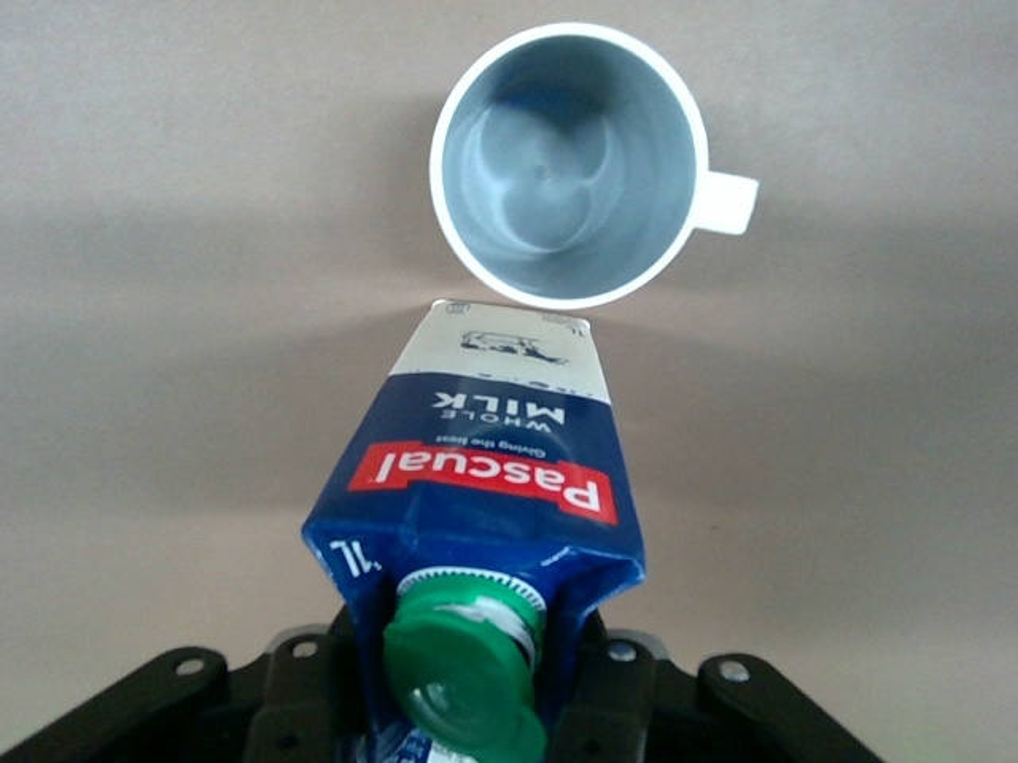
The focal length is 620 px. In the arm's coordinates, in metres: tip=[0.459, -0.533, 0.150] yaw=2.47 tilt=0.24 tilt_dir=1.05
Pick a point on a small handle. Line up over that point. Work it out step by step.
Small handle: at (726, 197)
Going straight down, the gripper lands at: (481, 413)
Gap right in the image ≈ 0.082 m
Gap up in the image ≈ 0.105 m
Image right, in the arm's axes = (cos(yaw), sin(yaw)) = (cos(2.47), sin(2.47)) = (-0.783, 0.622)
Image up, in the arm's axes = (-sin(yaw), cos(yaw)) = (-0.622, -0.783)
Move = gap right × image right + gap up × image up = 0.082 × (-0.783, 0.622) + 0.105 × (-0.622, -0.783) = (-0.130, -0.031) m
New position = tip + move = (0.459, -0.533) + (-0.130, -0.031) = (0.329, -0.564) m
Distance to move = √((-0.130)² + (-0.031)²) = 0.134 m
Lined up already (within 0.02 m)? 0.134 ≥ 0.02, so no
